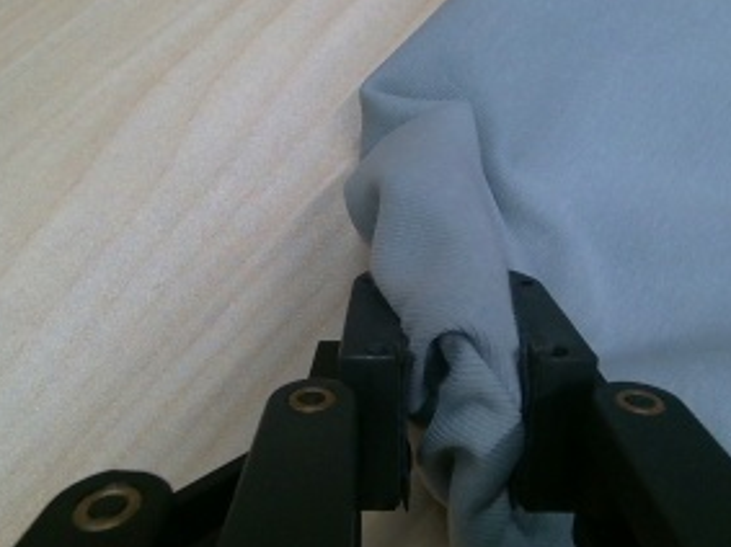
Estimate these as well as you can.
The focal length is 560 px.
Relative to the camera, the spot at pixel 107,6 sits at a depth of 13.8 centimetres.
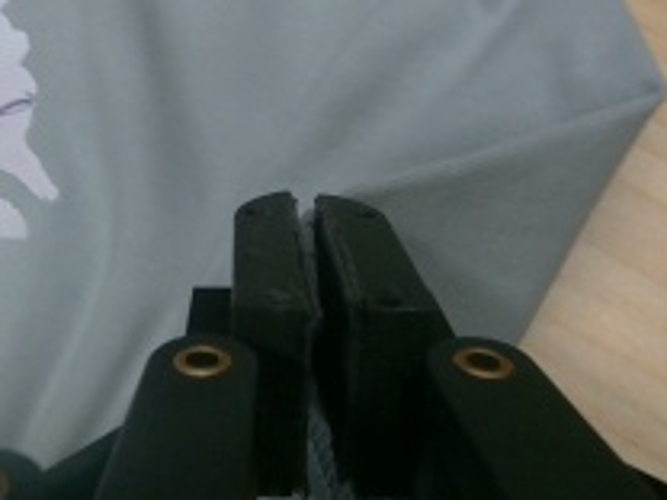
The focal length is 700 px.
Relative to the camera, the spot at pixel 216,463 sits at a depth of 5.9 centimetres.
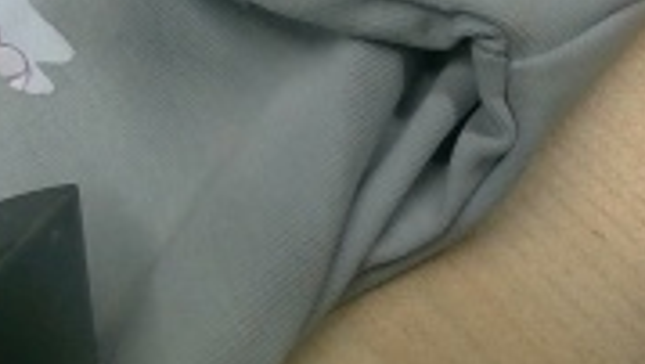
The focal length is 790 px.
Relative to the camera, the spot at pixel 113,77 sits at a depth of 10.0 centimetres.
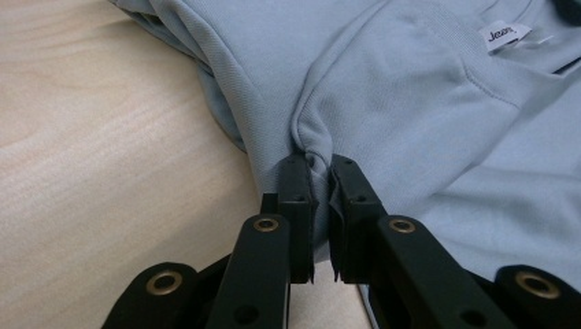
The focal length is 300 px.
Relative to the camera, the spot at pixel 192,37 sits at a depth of 9.8 centimetres.
